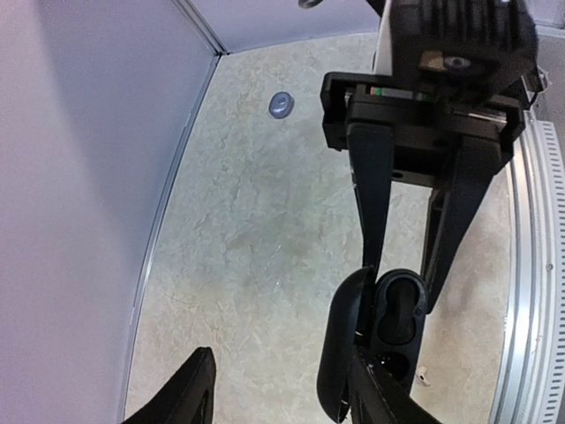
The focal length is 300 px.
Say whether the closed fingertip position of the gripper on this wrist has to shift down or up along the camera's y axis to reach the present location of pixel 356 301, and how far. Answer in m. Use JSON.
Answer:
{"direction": "up", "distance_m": 0.017}

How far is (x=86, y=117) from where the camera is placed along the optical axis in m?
0.499

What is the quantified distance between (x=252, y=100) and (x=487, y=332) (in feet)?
2.217

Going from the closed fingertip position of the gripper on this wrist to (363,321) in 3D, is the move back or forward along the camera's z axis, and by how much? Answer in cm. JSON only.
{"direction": "forward", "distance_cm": 2.0}

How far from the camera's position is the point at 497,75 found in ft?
0.200

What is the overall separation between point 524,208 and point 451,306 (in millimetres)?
209

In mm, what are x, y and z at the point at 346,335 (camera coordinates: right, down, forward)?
(25, 48, 104)

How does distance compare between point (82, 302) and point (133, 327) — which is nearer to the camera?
point (82, 302)

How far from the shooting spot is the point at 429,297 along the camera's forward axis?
0.387 ft

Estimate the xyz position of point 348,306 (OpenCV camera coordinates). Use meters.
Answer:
(0.026, 0.037, 0.108)

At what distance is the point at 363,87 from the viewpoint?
0.125m

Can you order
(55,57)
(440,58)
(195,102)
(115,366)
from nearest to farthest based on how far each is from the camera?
(440,58) < (55,57) < (115,366) < (195,102)

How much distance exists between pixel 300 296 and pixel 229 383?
0.688 ft

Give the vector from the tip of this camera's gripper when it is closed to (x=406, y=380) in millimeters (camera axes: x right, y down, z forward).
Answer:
(53, 20, 12)

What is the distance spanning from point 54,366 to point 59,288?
165 mm

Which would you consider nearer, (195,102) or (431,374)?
(431,374)

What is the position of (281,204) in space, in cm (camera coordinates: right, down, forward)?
(0.2, -0.7, 56.1)

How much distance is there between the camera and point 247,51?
30.51 inches

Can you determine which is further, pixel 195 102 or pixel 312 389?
pixel 195 102

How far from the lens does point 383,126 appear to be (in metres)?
0.118

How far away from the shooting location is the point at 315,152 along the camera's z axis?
573mm

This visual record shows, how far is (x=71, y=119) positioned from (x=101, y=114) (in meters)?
0.074

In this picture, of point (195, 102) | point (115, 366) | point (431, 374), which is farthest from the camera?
point (195, 102)

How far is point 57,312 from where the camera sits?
0.447m

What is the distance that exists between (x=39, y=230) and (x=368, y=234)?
1.831ft

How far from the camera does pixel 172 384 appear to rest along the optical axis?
0.221ft

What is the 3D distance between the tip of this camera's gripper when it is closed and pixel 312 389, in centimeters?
41.0
